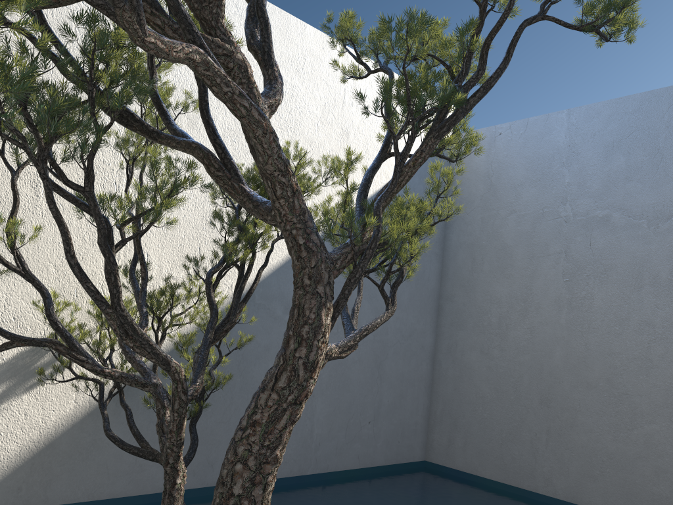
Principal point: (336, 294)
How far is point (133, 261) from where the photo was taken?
243cm

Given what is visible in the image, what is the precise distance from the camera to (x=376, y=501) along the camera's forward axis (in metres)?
3.64

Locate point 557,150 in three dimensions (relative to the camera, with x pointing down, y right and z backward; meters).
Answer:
(-1.05, 1.62, -4.25)

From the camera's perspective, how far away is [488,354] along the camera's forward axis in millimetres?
4474

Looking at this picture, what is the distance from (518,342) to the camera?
4299 millimetres

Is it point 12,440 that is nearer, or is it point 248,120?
point 248,120

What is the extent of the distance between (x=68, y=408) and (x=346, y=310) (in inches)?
64.7

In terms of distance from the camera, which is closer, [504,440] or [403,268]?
[403,268]

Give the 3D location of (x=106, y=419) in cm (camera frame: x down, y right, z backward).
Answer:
(54, -100, -252)

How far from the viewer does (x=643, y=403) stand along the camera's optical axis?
3.63 meters

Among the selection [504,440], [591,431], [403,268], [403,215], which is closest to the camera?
[403,215]

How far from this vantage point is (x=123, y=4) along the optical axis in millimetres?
1117

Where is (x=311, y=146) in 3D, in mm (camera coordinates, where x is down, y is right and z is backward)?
(-999, -170, -3914)

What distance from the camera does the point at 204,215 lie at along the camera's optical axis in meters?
3.38

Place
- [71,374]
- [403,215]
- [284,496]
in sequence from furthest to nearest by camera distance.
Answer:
[284,496], [71,374], [403,215]

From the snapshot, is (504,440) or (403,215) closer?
(403,215)

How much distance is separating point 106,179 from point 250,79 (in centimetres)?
163

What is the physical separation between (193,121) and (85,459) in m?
1.92

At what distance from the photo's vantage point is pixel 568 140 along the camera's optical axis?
4.19 m

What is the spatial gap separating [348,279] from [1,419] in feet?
6.42

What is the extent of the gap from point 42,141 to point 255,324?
2.32 m

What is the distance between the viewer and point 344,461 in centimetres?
417

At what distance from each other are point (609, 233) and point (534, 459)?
1.65m
